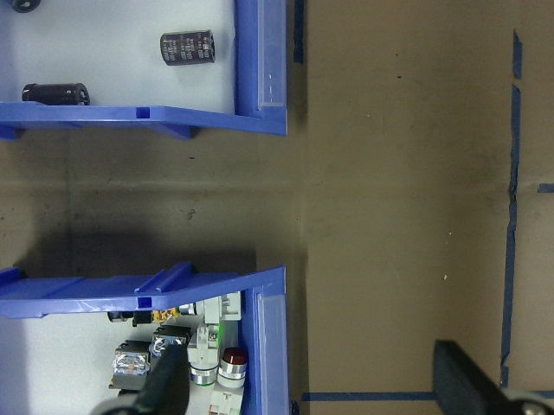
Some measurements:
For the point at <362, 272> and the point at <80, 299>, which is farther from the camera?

The point at <362, 272>.

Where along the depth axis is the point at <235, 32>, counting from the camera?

Approx. 42.3 centimetres.

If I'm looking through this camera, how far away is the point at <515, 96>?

Approx. 43.2 centimetres.

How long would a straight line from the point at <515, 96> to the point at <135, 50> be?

Approx. 41.1 centimetres.

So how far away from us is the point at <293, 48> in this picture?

Approx. 42.6 centimetres.

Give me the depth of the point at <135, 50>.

Approx. 42.3 centimetres.

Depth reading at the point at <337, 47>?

Approx. 42.8 centimetres.

